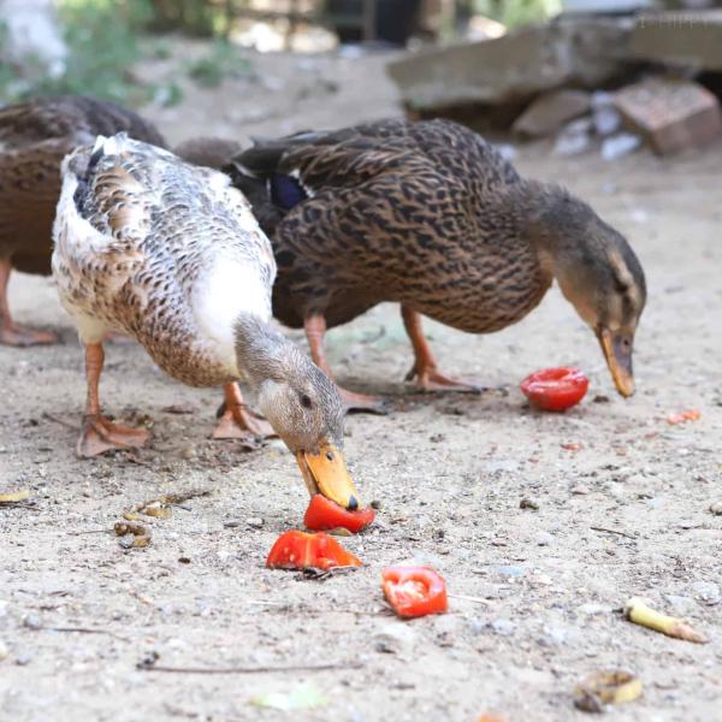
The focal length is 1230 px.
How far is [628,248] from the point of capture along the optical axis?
17.4 ft

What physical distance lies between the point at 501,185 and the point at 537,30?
596 centimetres

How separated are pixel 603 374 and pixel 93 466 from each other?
2.59 meters

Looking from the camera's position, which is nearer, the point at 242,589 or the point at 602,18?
the point at 242,589

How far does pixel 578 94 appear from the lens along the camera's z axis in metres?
11.2

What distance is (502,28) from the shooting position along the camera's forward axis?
60.4 feet

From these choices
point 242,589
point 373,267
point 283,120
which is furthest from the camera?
point 283,120

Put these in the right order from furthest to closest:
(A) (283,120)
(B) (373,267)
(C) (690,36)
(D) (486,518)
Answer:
1. (A) (283,120)
2. (C) (690,36)
3. (B) (373,267)
4. (D) (486,518)

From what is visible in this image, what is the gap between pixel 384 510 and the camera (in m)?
4.16

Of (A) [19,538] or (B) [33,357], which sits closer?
(A) [19,538]

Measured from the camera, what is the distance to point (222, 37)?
15344 millimetres

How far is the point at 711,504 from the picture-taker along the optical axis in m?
4.23

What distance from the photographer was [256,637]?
306 cm

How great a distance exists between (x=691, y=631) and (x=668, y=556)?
1.99ft

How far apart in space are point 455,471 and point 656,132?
6505 millimetres

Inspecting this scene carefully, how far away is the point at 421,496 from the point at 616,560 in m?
0.82

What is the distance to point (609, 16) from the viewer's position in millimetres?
12312

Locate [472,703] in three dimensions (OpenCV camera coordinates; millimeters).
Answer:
(249, 765, 2754)

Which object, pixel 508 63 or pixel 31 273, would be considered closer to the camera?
pixel 31 273

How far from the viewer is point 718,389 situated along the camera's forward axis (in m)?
5.62

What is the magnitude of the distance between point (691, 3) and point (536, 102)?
196 cm

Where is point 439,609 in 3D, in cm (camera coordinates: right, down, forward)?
(21, 65, 323)

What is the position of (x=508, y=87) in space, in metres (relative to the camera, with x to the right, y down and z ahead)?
(1.34, -2.49, 11.23)
